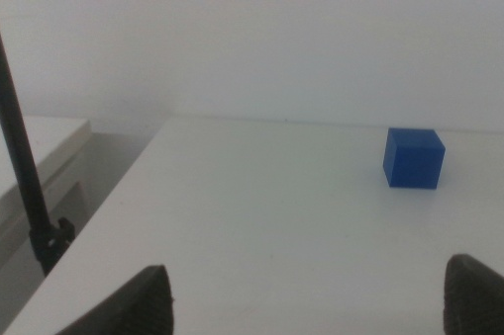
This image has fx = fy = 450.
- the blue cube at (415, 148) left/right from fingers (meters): 0.117 right
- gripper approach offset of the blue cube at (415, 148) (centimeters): 33.9
